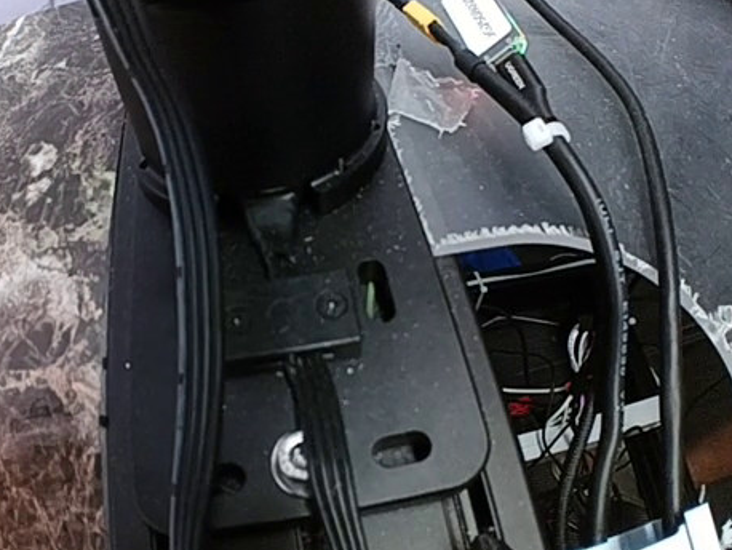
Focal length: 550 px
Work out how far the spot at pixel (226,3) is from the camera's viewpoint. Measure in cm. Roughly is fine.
7 cm, roughly.
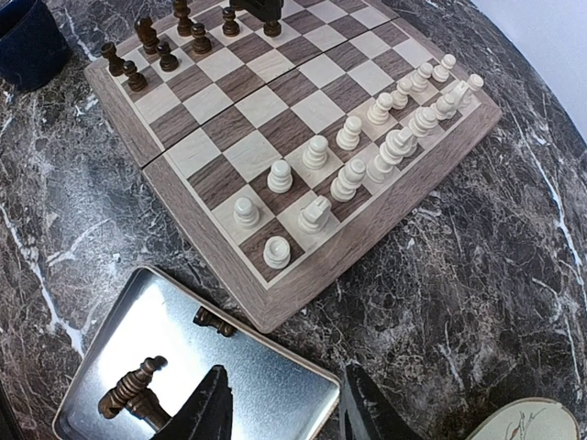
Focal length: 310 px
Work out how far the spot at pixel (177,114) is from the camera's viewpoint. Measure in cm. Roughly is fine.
22 cm, roughly.
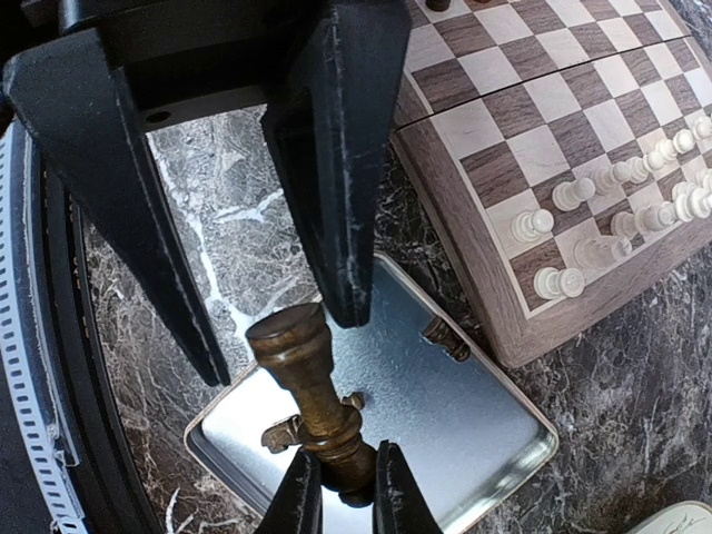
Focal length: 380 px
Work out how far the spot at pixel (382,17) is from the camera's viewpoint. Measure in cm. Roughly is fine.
6 cm, roughly.
